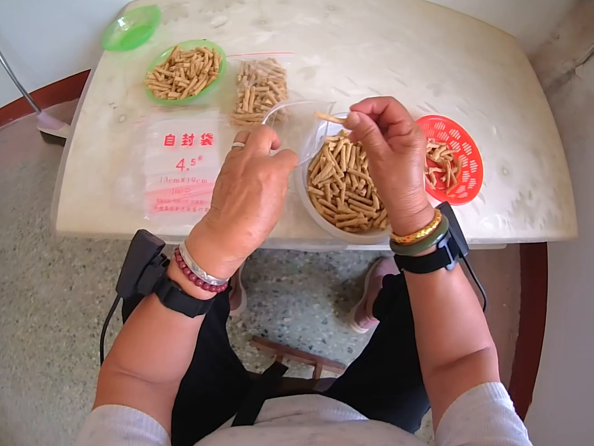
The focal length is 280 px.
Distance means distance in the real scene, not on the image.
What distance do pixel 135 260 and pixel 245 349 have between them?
68.0cm

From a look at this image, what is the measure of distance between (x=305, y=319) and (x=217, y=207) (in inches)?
26.37

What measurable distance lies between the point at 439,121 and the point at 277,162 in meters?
0.368

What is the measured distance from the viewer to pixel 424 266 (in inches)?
10.80

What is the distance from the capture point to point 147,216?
1.346 feet

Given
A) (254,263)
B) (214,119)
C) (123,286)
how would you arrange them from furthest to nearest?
1. (254,263)
2. (214,119)
3. (123,286)

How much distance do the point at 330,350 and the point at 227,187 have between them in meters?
0.750

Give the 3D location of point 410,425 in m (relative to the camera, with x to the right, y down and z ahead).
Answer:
(0.192, 0.324, 0.334)

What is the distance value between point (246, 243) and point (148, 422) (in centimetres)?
20.9

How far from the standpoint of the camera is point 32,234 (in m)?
0.804

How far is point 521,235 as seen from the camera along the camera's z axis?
1.551ft

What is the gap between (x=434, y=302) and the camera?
0.272m

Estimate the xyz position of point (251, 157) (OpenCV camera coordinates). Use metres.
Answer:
(-0.041, -0.060, 0.248)

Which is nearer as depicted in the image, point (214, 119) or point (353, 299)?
point (214, 119)

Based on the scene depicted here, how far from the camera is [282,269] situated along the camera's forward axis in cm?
85.9

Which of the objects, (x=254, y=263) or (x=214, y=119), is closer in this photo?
(x=214, y=119)

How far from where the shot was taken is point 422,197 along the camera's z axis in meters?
0.259

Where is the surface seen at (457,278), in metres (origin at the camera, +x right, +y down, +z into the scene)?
(0.179, 0.060, 0.267)

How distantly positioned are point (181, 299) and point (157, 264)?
42mm

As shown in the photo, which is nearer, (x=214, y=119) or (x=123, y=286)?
(x=123, y=286)

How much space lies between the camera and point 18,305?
754mm

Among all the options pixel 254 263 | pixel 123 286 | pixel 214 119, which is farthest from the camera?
pixel 254 263

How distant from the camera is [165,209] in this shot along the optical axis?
41.8 cm
